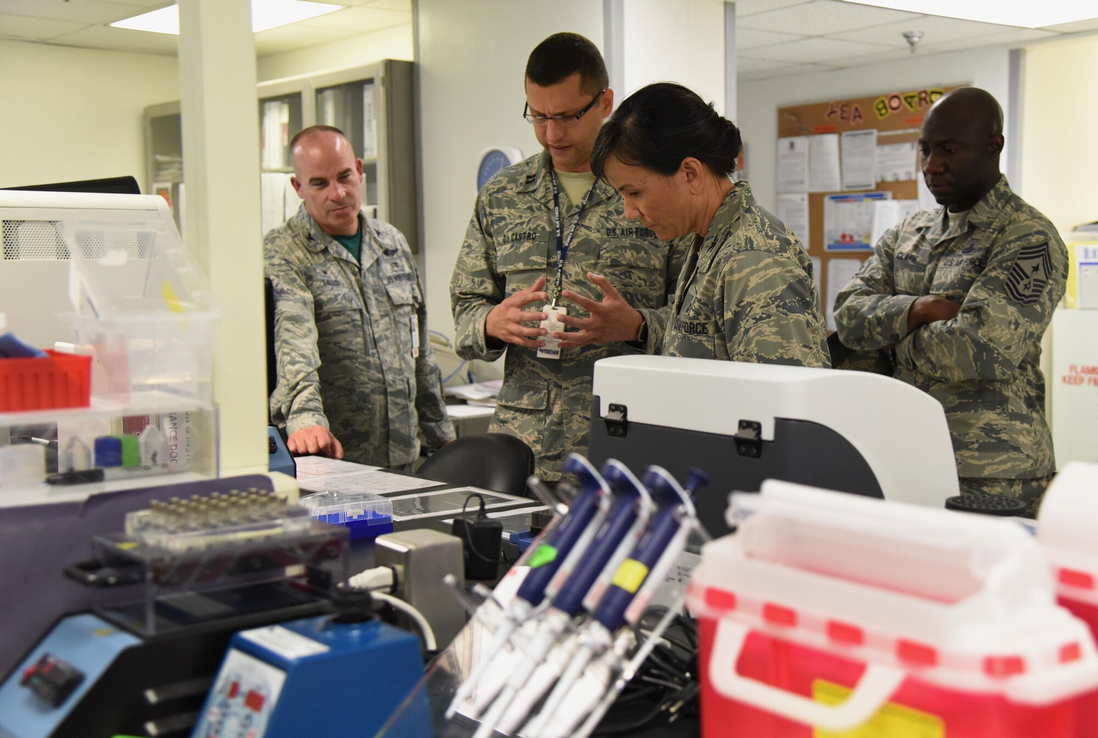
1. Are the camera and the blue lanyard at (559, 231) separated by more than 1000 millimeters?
Yep.
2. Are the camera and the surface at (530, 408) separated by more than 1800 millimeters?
Yep.
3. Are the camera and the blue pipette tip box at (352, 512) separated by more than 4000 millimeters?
Nope.
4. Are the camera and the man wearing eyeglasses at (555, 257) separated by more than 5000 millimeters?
Nope.
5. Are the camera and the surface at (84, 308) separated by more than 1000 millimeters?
Yep.
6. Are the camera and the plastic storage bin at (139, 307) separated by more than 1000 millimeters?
Yep.
